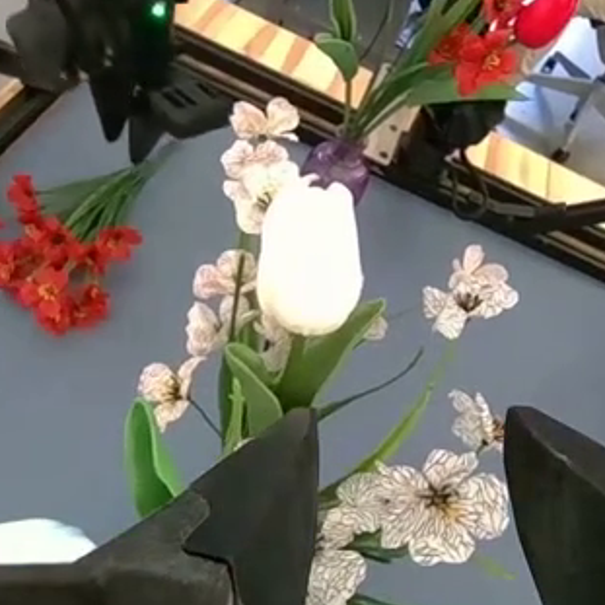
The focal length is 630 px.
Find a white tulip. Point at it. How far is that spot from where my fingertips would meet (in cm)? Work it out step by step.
Where the fingertips would meet: at (413, 439), depth ≈ 11.0 cm
White tulip: at (308, 255), depth ≈ 18.6 cm
Forward = object depth - fingertip depth = 18.6 - 11.0 = 7.6 cm
Right of the fingertips ≈ -2.4 cm
Down from the fingertips ≈ -4.1 cm
Distance = √(forward² + right² + down²) = √(7.6² + (-2.4)² + (-4.1)²) = 9.0 cm
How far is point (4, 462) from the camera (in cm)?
42.2
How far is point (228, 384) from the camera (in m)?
0.250
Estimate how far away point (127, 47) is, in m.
0.427
